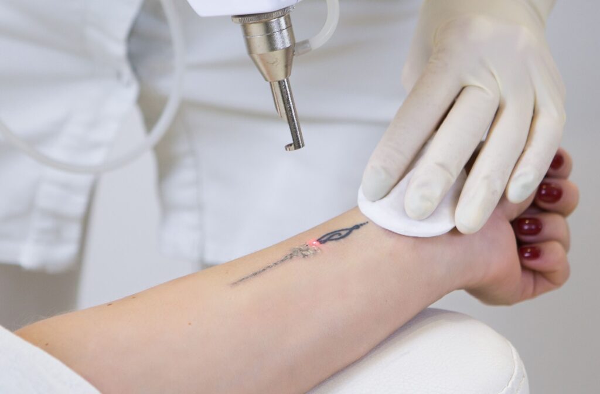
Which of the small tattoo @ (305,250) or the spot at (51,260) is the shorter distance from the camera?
small tattoo @ (305,250)
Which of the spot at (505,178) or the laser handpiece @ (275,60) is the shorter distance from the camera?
laser handpiece @ (275,60)
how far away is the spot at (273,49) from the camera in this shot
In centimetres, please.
51.3
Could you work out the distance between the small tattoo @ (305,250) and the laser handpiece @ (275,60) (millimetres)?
133
